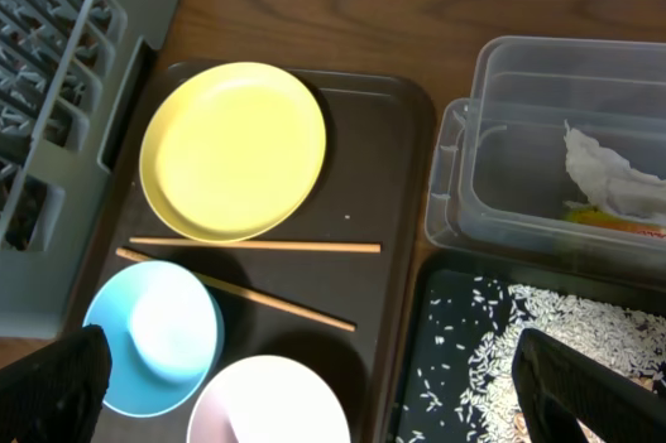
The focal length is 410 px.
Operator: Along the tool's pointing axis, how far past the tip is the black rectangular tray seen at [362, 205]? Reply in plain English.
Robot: 0.268 metres ahead.
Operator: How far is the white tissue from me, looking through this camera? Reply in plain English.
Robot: The depth is 0.304 metres.
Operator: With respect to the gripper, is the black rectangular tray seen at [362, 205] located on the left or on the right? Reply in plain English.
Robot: Right, as far as I can tell.
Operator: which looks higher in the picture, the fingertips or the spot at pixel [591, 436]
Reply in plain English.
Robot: The fingertips are higher in the picture.
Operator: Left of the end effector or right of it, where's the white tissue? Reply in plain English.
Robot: My answer: right.
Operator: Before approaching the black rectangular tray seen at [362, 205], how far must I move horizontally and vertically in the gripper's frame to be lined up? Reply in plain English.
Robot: Move the gripper 0.049 metres right and 0.075 metres down.
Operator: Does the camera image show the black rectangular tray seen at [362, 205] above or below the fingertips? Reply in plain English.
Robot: In the camera image, the black rectangular tray seen at [362, 205] is above the fingertips.
